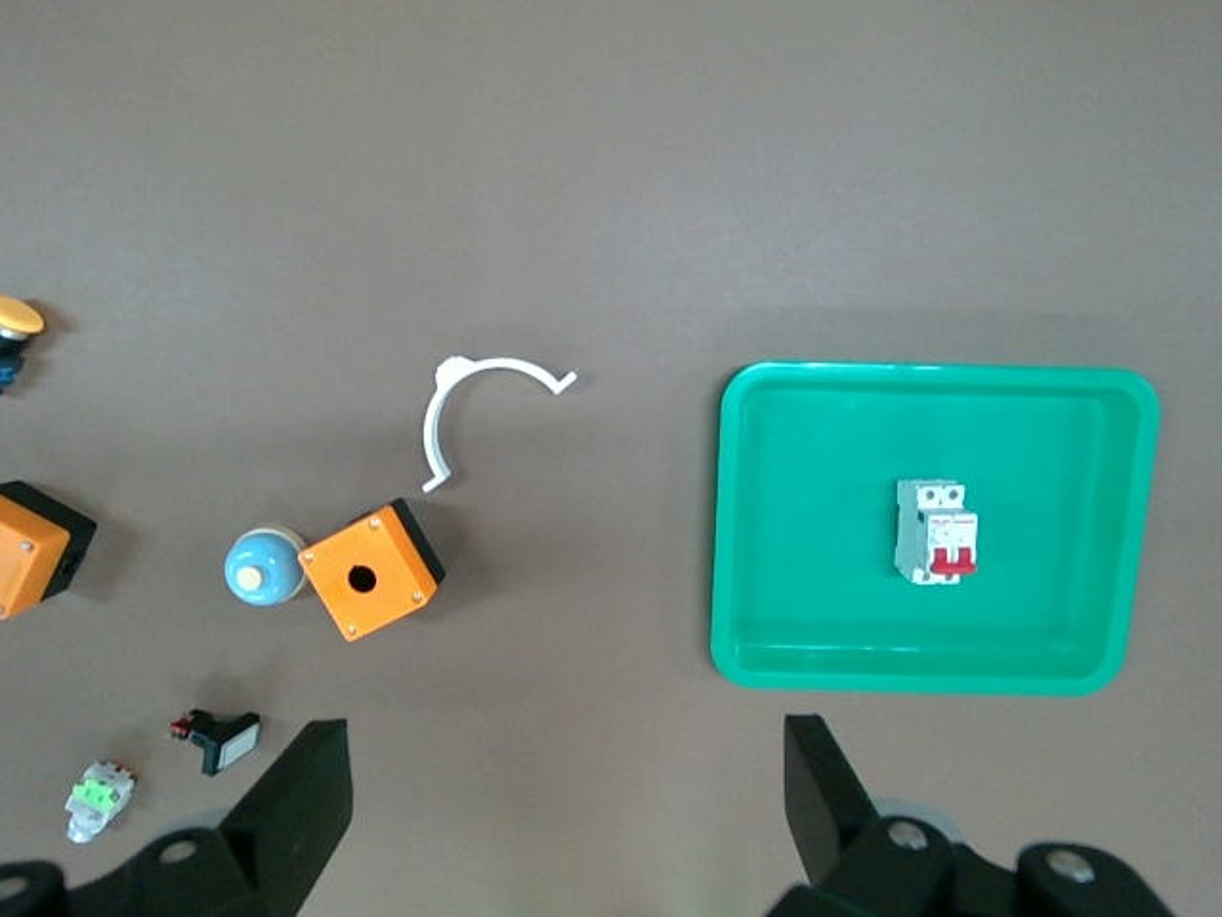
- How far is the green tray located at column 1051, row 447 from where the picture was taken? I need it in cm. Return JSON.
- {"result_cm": 58.5}
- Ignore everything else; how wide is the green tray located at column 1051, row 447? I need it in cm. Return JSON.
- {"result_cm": 33.2}
